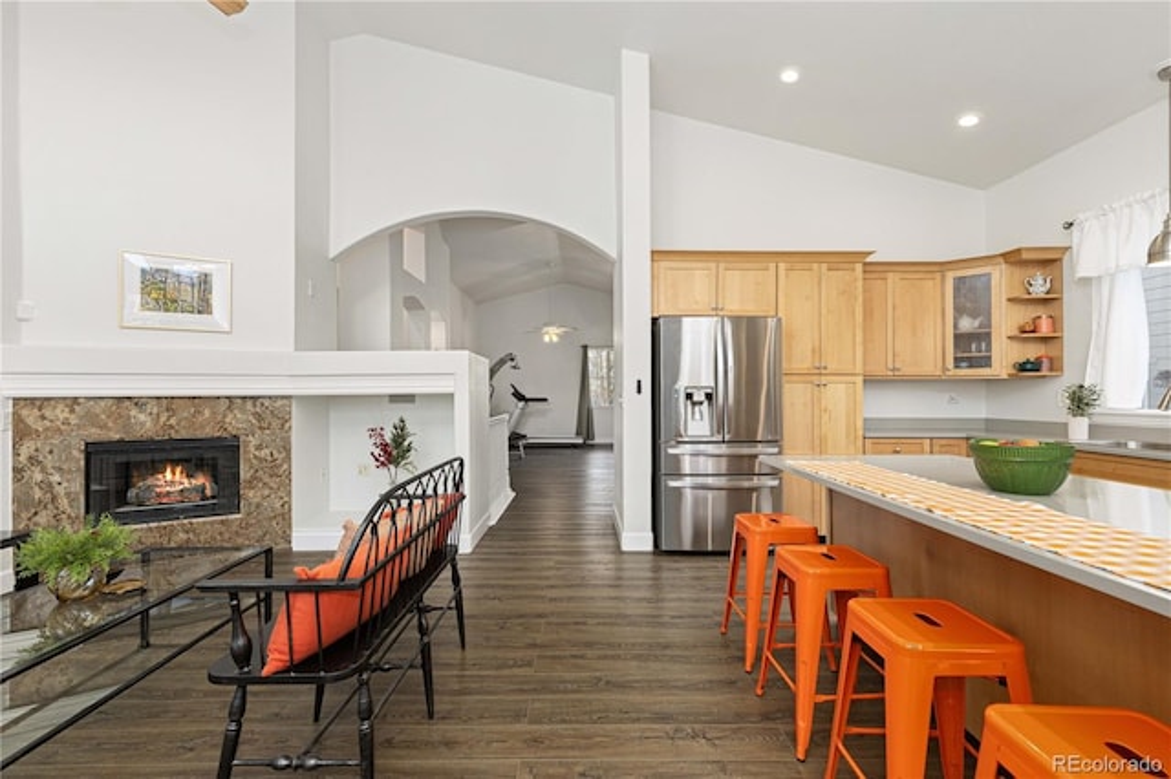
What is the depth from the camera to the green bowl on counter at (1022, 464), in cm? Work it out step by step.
Edges: (969, 451), (1075, 455)
True size across the view ≈ 32.6 cm
Size in the image = √((1075 − 969)² + (455 − 451)²) = 106 px
Focal length ≈ 550 px
Distance = focal length × true size ÷ size in the image = 550 × 32.6 ÷ 106 = 169.2 cm
